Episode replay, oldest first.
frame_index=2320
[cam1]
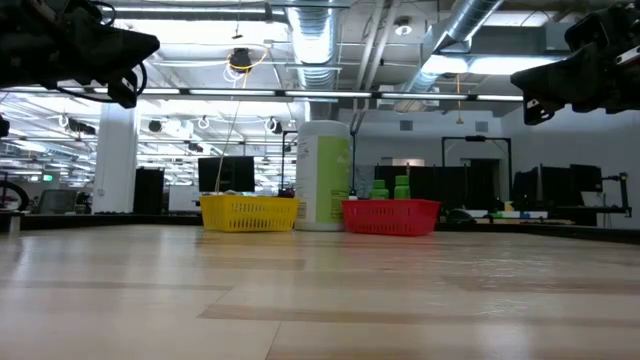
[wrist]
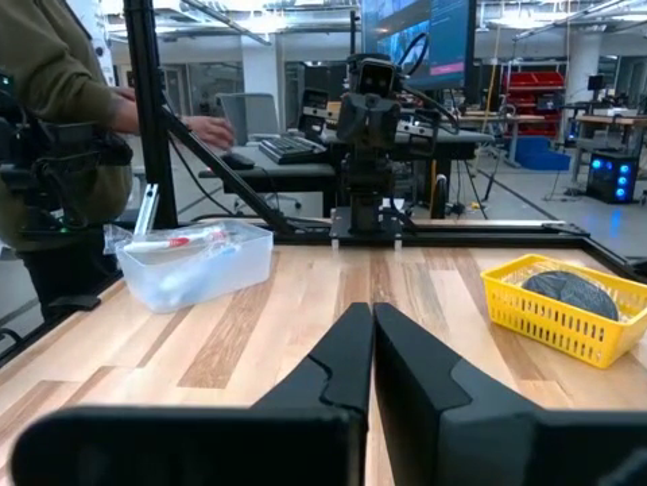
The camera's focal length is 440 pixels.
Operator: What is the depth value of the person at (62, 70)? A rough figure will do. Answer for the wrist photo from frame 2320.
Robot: Close to 0.69m.
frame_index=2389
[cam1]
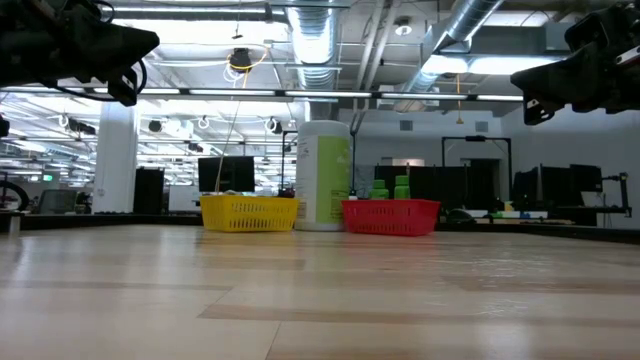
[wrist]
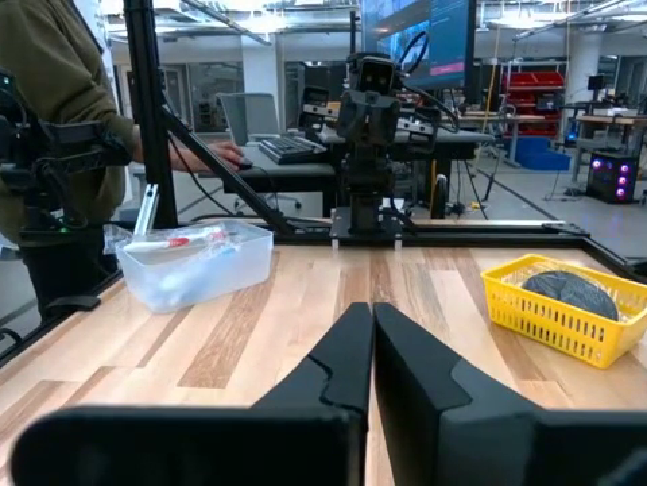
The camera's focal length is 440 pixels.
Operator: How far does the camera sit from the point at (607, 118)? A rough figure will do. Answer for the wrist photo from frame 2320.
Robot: 4.12m from the camera.
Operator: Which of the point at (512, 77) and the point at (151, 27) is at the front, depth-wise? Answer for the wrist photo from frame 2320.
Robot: The point at (151, 27) sits closer.
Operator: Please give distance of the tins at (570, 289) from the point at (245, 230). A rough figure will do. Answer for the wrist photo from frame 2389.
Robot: Close to 0.43m.
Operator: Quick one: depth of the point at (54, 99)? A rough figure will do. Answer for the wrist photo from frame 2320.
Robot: 0.68m from the camera.
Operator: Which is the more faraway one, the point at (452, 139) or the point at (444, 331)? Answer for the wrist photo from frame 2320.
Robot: The point at (452, 139) lies farther out.
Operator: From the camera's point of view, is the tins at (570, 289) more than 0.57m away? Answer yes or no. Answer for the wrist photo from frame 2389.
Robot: no
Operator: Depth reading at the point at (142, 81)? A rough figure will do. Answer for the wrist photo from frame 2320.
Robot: Somewhere near 0.70m.
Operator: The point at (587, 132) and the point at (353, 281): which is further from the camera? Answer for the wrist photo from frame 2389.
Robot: It would be the point at (587, 132).
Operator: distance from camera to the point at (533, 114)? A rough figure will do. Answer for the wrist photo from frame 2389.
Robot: About 4.73m.
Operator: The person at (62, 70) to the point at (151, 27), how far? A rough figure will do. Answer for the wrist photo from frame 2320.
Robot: Roughly 0.16m in a straight line.
